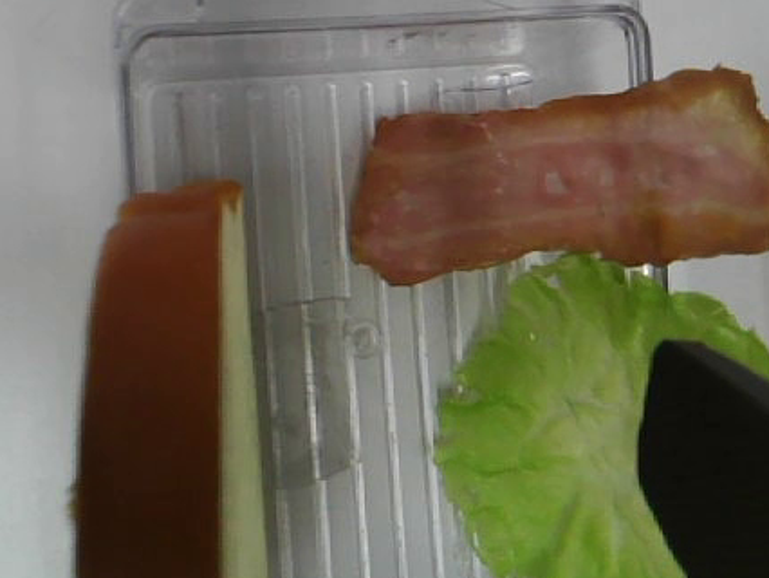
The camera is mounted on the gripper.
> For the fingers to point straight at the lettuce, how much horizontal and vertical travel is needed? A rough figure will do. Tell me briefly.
0.07 meters right and 0.08 meters down should do it.
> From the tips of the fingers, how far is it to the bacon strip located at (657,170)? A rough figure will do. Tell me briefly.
About 0.14 meters straight-line.
